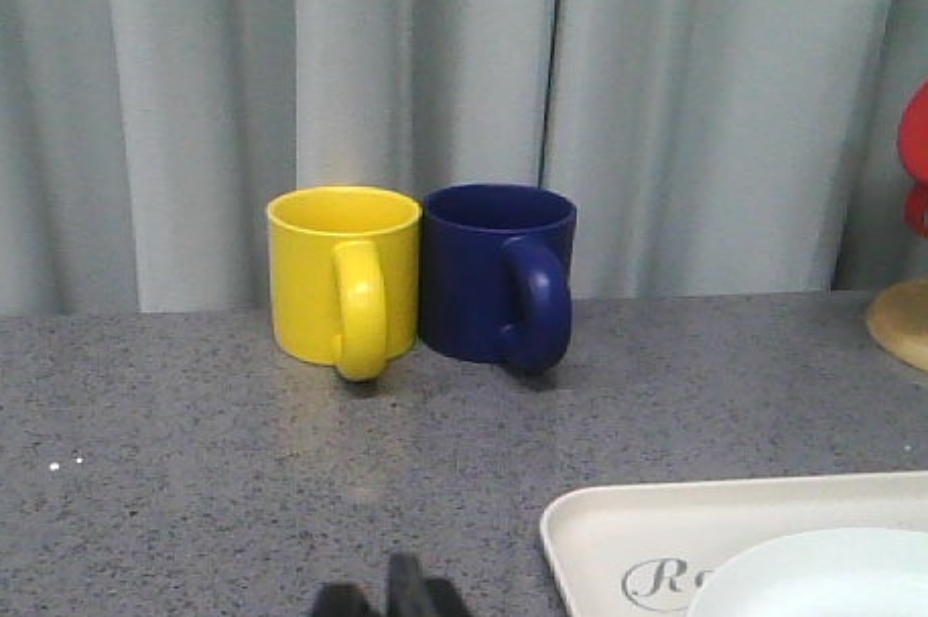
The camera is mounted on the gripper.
Going by the picture, should the tray located at column 630, row 546 be shifted left or right to make it less off-centre? Answer in JSON. -> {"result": "left"}
If the tray located at column 630, row 546 were pushed directly toward the centre of the photo, which way would it move in the image, right or left? Answer in JSON. -> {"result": "left"}
